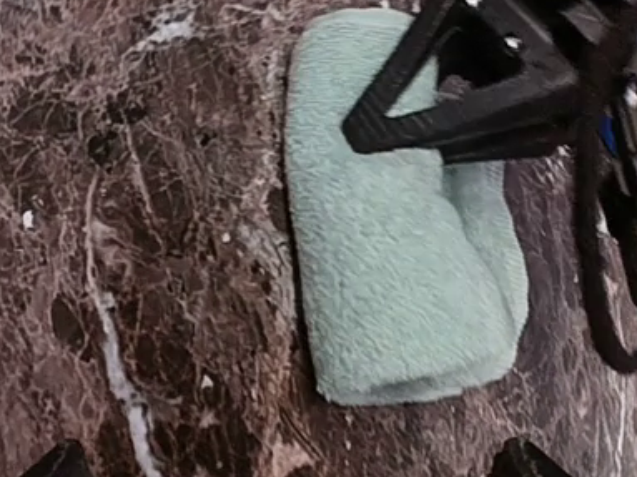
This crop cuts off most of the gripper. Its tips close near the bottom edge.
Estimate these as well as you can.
Going 5 centimeters along the direction the fingers point: short of the pale mint-green towel seen at (411, 260) still? Yep.
Should the end effector go left or right so it's aligned with the pale mint-green towel seen at (411, 260)? Answer in a sentence. For alignment with the pale mint-green towel seen at (411, 260), the direction of travel is right.
